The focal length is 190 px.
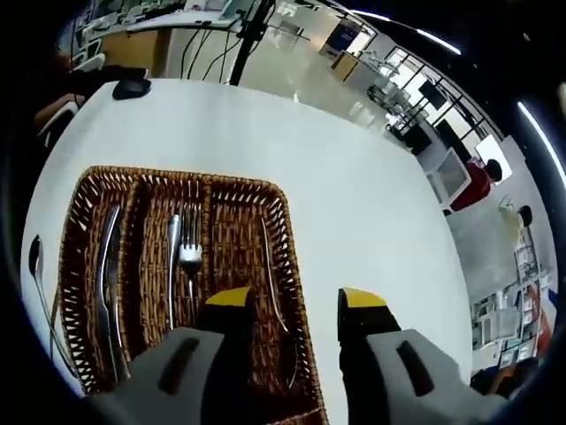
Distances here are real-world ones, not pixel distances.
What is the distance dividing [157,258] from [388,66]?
6007 millimetres

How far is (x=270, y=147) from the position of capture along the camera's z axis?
313mm

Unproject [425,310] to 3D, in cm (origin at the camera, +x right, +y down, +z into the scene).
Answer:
(29.3, 23.2, 28.6)

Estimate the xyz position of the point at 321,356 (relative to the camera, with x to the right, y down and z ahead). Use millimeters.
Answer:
(35, 187, 174)

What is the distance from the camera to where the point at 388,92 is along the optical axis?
427.9 centimetres

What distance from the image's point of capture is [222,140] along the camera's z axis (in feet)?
0.90

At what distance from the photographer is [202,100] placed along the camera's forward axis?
0.30m

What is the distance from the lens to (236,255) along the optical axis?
196mm

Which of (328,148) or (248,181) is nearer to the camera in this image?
(248,181)

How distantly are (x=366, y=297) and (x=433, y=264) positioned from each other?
45.5 centimetres

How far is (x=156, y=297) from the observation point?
133 millimetres

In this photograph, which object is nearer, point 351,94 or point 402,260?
point 402,260

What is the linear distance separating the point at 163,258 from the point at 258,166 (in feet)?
0.62

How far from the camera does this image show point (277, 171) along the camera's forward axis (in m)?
0.29

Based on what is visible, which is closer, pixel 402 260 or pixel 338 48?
pixel 402 260

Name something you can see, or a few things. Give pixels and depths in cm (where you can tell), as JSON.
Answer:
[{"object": "spoon", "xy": [37, 266]}, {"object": "black mouse", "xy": [131, 88]}, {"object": "basket", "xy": [287, 238], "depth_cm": 18.8}]

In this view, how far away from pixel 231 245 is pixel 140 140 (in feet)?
0.74

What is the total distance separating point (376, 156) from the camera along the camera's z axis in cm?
49.0
